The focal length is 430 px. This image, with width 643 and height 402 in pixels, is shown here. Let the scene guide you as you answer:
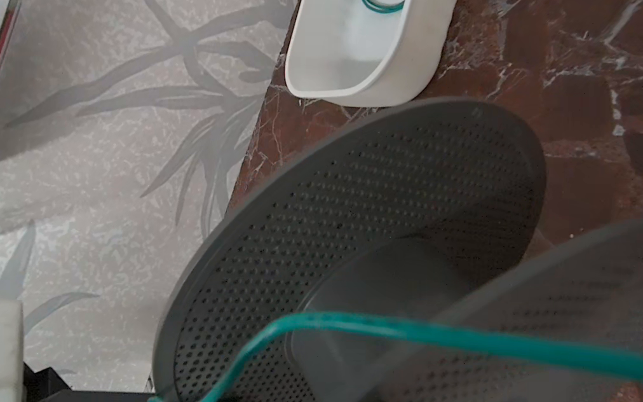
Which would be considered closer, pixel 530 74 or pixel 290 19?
pixel 530 74

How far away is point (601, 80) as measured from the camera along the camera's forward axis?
0.283 metres

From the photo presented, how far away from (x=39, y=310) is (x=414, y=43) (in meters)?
0.609

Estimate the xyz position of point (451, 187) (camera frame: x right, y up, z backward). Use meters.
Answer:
(0.047, 0.005, -0.169)

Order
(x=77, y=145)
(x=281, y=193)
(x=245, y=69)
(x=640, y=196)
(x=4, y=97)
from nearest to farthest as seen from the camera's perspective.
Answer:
1. (x=281, y=193)
2. (x=640, y=196)
3. (x=4, y=97)
4. (x=77, y=145)
5. (x=245, y=69)

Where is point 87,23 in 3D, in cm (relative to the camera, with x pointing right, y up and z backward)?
(-30.8, 21.8, -51.7)

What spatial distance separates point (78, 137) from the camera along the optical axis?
552 millimetres

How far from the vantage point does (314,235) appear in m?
0.150

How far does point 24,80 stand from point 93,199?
174 mm

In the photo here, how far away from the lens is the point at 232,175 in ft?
2.287

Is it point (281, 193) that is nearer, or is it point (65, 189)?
point (281, 193)

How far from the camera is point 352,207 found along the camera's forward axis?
5.96 inches

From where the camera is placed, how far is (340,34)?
47.7 centimetres

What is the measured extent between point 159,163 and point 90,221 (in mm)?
127

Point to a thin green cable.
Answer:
[533, 353]

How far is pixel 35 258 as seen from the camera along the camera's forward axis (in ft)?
1.866

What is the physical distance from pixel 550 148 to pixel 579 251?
21.5 centimetres

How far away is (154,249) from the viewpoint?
66.2 cm
